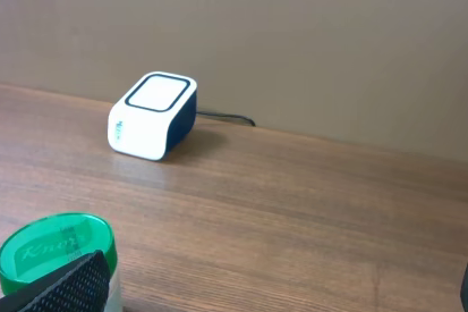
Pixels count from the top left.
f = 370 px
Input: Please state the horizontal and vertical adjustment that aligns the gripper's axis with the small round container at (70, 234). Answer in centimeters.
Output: 14.1cm left and 8.6cm down.
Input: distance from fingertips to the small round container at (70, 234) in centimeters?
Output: Roughly 20.3cm.
